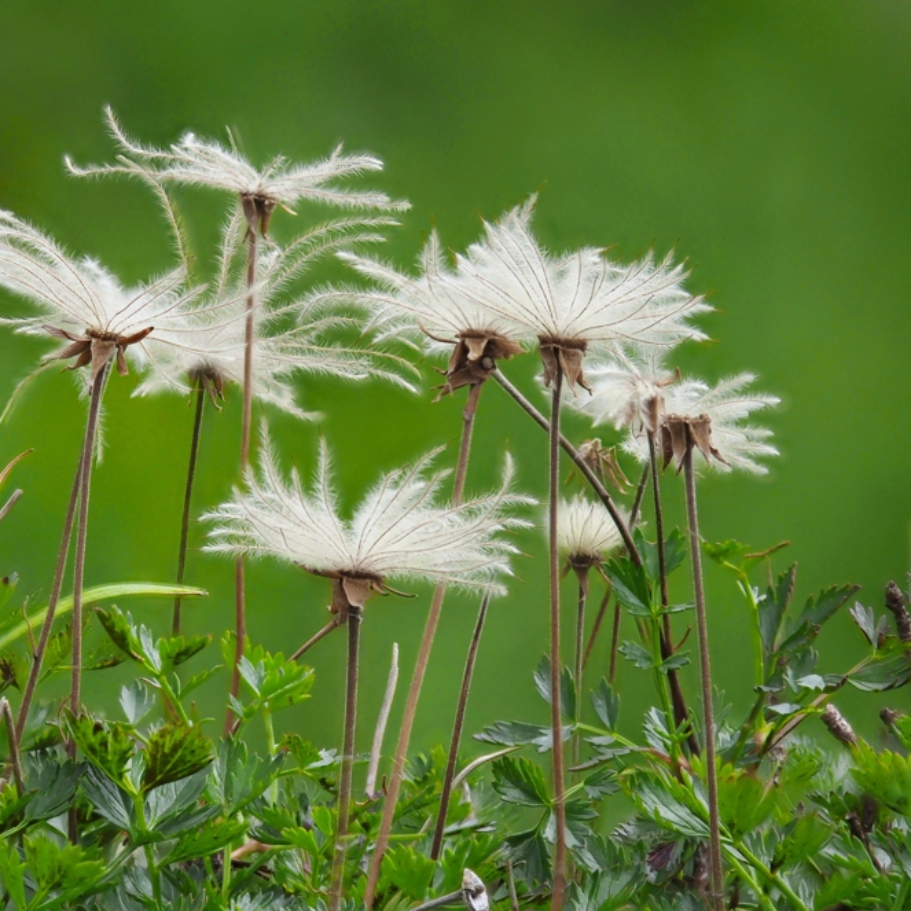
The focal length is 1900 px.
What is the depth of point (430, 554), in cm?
21.9
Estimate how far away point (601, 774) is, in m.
0.237
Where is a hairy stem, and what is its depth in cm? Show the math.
Position in the image: (248, 439)
Edge pixels: (230, 730), (260, 219)
Size in the image = √((260 - 230)² + (730 - 219)²) = 512 px
Real size ≈ 6.9 cm
Depth = focal length · real size / size in the image = 1900 · 6.9 / 512 = 25.6 cm
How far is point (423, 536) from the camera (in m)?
0.219
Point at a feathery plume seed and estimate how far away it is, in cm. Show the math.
Position in the image: (374, 528)
Edge pixels: (202, 517), (525, 525)
Size in the image = √((525 - 202)² + (525 - 517)²) = 323 px
Real size ≈ 3.7 cm
Depth = focal length · real size / size in the image = 1900 · 3.7 / 323 = 21.8 cm
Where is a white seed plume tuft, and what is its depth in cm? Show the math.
Position in the image: (246, 173)
Edge pixels: (66, 160), (408, 205)
Size in the image = √((408 - 66)² + (205 - 160)²) = 345 px
Real size ≈ 4.8 cm
Depth = focal length · real size / size in the image = 1900 · 4.8 / 345 = 26.4 cm
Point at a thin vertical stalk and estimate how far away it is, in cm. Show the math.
Position in the image: (423, 661)
Edge pixels: (368, 907), (478, 384)
Size in the image = √((478 - 368)² + (907 - 384)²) = 534 px
Real size ≈ 6.4 cm
Depth = focal length · real size / size in the image = 1900 · 6.4 / 534 = 22.8 cm
